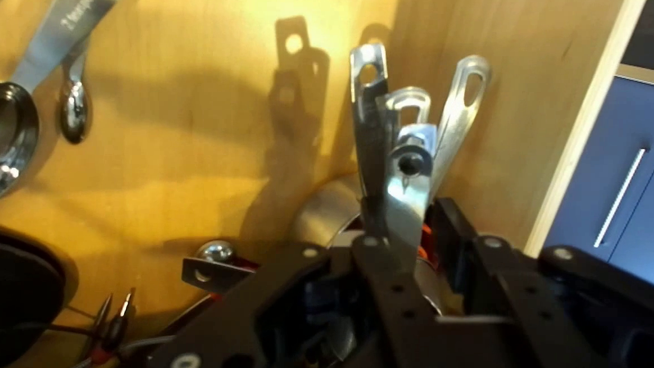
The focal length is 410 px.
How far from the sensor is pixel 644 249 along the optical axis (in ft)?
3.808

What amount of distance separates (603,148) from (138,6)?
1395 millimetres

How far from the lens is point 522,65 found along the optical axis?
177 mm

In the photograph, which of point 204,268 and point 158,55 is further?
point 204,268

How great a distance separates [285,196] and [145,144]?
0.073 m

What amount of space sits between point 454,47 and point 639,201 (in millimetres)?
1248

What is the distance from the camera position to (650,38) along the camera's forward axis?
3.655 feet

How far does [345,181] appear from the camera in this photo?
22.1cm

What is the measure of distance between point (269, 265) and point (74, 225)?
0.114m

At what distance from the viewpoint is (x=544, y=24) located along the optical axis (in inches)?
6.56

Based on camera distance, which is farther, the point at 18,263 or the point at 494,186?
the point at 494,186

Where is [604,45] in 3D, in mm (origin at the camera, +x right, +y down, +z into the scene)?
(100, -50, 147)

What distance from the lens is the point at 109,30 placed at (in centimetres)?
15.3

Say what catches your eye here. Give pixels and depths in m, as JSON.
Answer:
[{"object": "round-sided silver metal cup", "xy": [327, 209], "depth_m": 0.207}, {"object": "scooper", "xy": [407, 200], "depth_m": 0.147}]

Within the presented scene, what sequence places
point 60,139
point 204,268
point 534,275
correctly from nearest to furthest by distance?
1. point 534,275
2. point 60,139
3. point 204,268

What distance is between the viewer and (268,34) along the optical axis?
0.179 meters

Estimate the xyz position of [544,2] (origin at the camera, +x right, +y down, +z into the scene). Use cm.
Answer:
(8.9, -7.4, 16.6)

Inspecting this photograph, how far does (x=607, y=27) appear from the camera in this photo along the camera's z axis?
0.479 ft
